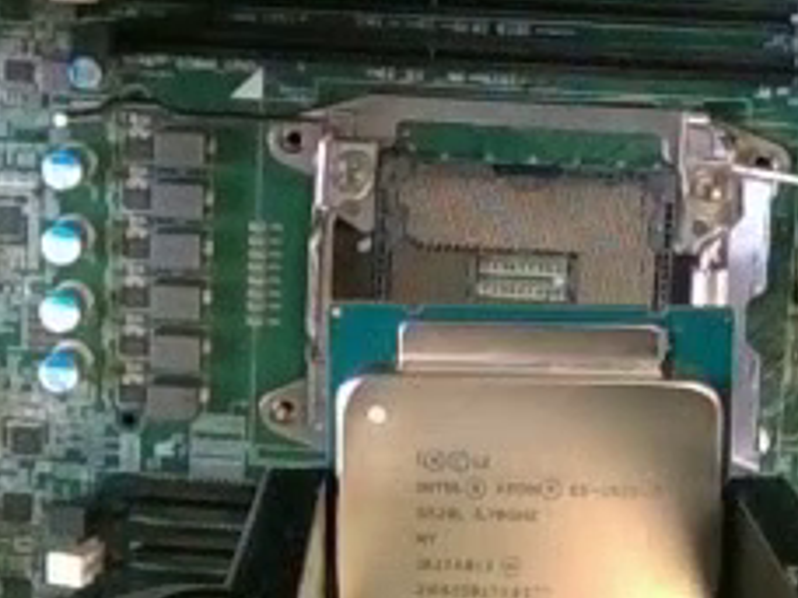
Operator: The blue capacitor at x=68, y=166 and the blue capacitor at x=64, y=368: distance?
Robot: 4.2 centimetres.
